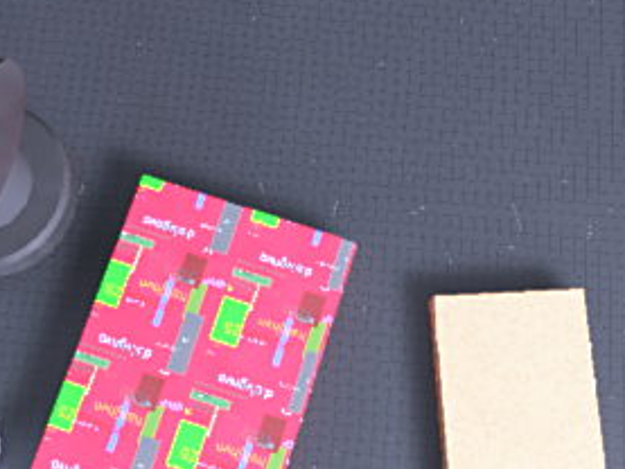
Distance from the book seen at (192,377) to the box seen at (524,465) in inches?
Around 8.4 inches
Give me the range from the camera to the book seen at (192,377). I need it in inches.
Around 27.3 inches
What distance separates the surface at (511,23) from the surface at (219,357) in inches?
Around 12.5 inches
Checking: how far is the surface at (249,314) from my camera right now in inches?
Around 27.6 inches
How far does the surface at (296,14) lie from the point of view of this shot in inches?
Around 30.7 inches
How far does the camera sit from the box seen at (524,465) in inches?
Around 27.3 inches
